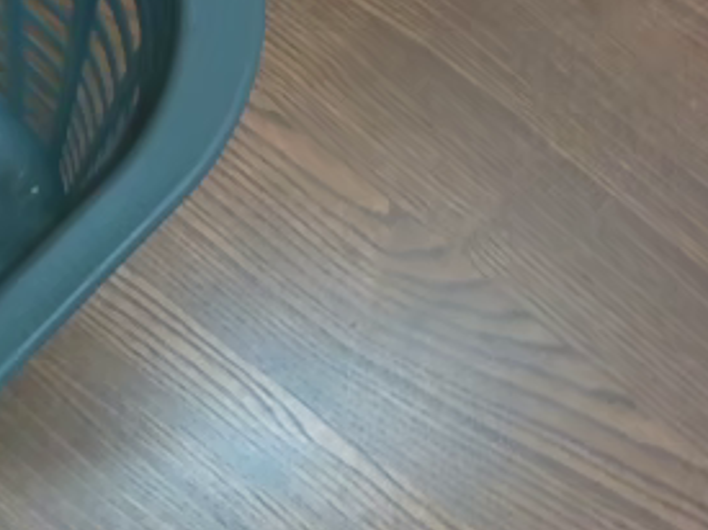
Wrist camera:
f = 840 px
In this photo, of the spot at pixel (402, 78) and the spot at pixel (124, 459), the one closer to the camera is the spot at pixel (124, 459).
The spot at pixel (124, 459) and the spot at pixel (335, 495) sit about 11.9 centimetres from each other.
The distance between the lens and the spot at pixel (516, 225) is 51.9 centimetres.
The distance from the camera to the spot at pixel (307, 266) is 47.7 centimetres.
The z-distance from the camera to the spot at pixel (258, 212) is 47.3 centimetres.
